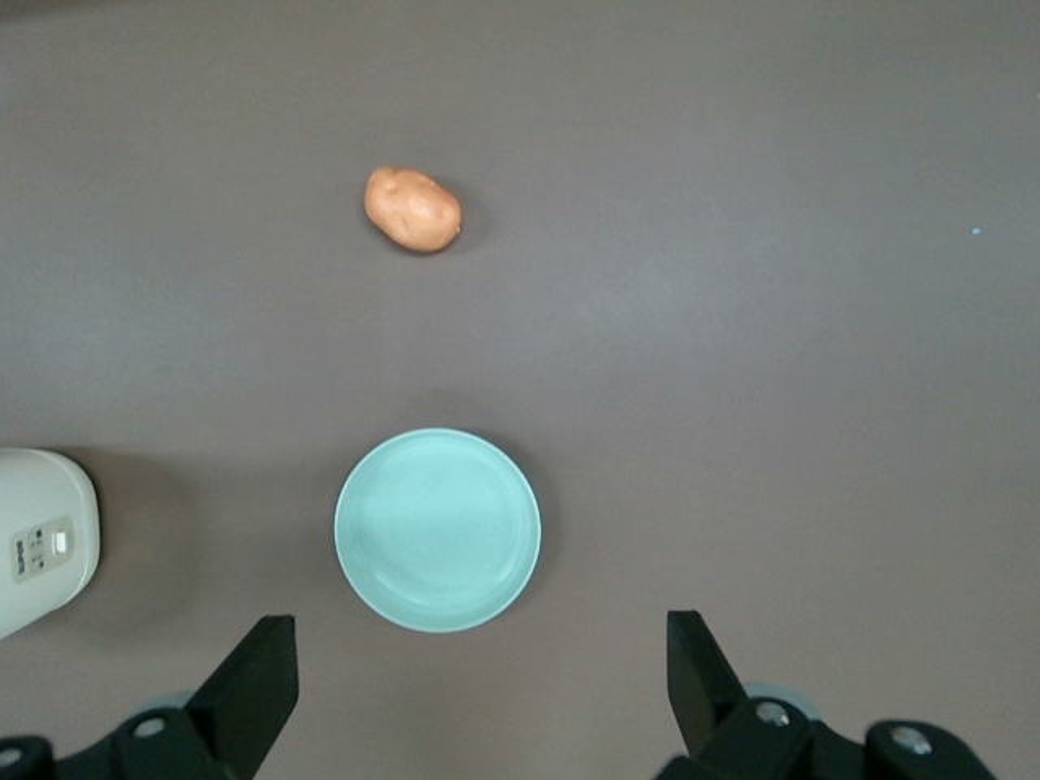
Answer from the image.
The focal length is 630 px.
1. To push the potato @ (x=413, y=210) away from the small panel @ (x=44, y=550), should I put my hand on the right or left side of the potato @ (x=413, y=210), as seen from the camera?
Left.
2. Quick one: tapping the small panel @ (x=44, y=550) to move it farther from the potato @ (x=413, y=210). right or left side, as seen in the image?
Right.
